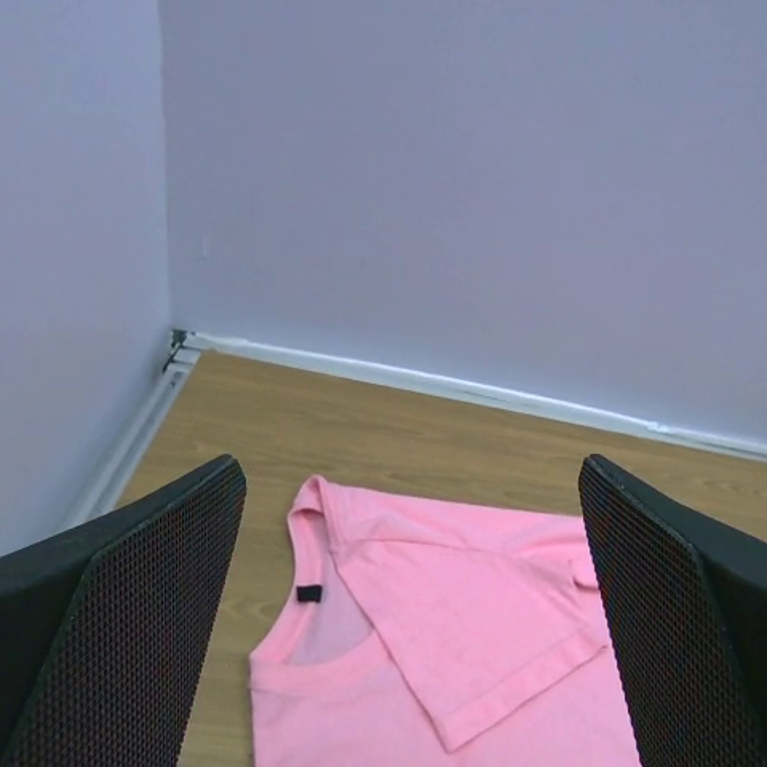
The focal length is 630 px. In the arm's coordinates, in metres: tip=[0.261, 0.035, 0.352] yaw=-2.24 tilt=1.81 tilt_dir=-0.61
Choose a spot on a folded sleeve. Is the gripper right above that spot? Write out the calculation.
Folded sleeve: pixel (462, 615)
Where the gripper would land: below the image
Offset right in the image: about 0.108 m
Offset up in the image: about 0.194 m
Image right, in the arm's axes = (cos(yaw), sin(yaw)) = (cos(-2.24), sin(-2.24)) = (-0.620, -0.784)
Image up, in the arm's axes = (-sin(yaw), cos(yaw)) = (0.784, -0.620)
Move = offset right * image right + offset up * image up = 0.108 * (-0.620, -0.784) + 0.194 * (0.784, -0.620) = (0.085, -0.205) m
New position = tip + move = (0.261, 0.035) + (0.085, -0.205) = (0.346, -0.170) m
Length of the move = sqrt(0.085^2 + (-0.205)^2) = 0.222 m
Lined up (within 0.02 m)? 0.222 >= 0.02, so no
